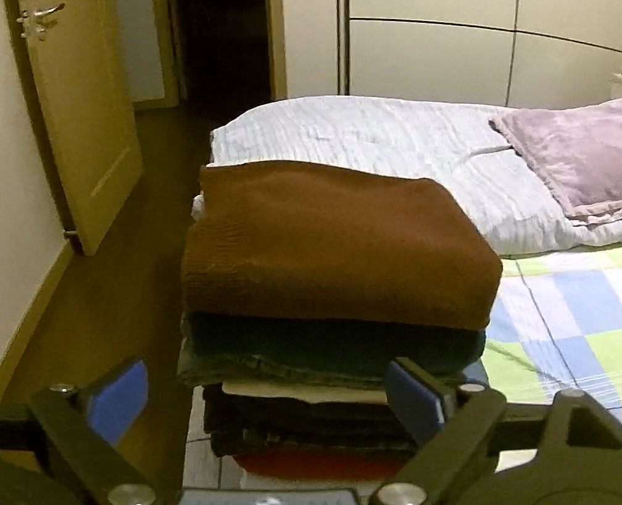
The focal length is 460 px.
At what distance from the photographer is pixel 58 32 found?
52.74 inches

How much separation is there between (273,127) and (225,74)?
2340mm

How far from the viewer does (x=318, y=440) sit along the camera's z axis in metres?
0.45

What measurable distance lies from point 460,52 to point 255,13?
1.50 meters

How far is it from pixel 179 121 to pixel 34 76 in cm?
164.2

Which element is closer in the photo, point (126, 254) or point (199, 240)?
point (199, 240)

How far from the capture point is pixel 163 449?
1087mm

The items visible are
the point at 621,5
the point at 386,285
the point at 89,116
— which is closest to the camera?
the point at 386,285

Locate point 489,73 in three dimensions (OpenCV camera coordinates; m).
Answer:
(0.931, -0.915, 2.135)

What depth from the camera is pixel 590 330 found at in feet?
2.46

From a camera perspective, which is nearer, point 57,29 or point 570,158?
point 570,158

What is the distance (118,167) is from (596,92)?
2624 millimetres

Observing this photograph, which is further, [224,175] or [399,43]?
[399,43]

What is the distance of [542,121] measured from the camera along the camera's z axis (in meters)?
1.10

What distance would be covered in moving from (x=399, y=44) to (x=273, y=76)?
0.63 meters

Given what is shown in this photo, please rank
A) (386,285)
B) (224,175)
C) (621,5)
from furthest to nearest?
(621,5)
(224,175)
(386,285)

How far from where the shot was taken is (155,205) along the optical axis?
204.6cm

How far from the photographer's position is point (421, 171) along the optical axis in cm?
96.6

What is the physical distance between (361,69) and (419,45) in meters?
0.32

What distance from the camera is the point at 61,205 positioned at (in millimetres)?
1631

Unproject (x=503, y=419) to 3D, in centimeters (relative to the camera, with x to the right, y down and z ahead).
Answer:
(4.2, 3.6, 9.0)

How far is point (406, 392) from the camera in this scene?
12.2 centimetres

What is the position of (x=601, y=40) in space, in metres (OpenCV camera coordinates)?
(1.661, -1.173, 2.016)
